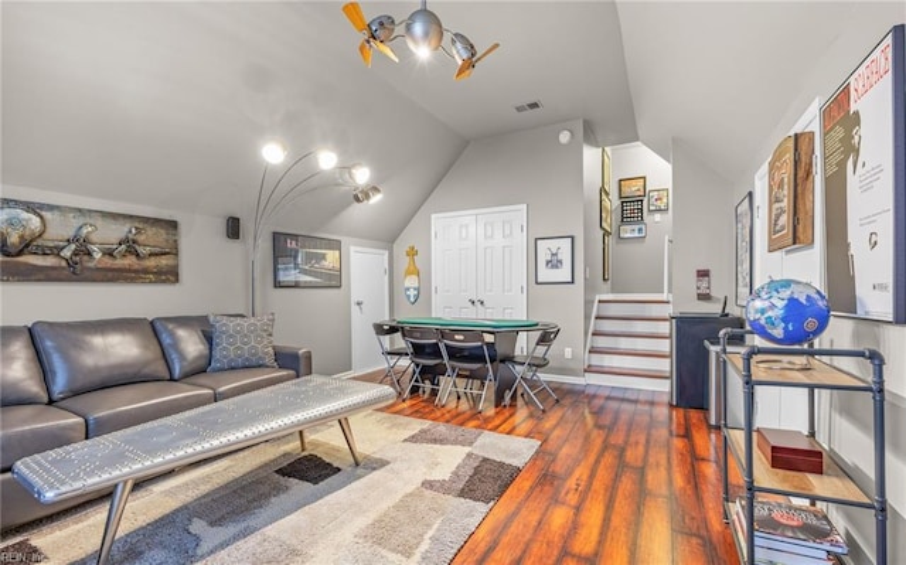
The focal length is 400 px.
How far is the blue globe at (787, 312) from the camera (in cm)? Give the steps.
Endpoints: (744, 312), (830, 312)
True size: about 29.1 cm
Apparent size = 830 - 744 = 86 px
Distance = focal length * true size / apparent size = 400 * 29.1 / 86 = 135.3 cm
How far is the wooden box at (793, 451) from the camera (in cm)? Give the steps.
Endpoints: (757, 447), (823, 454)
True size: about 25.4 cm
Apparent size = sqrt((823 - 757)^2 + (454 - 447)^2) = 66 px
Distance = focal length * true size / apparent size = 400 * 25.4 / 66 = 153.9 cm
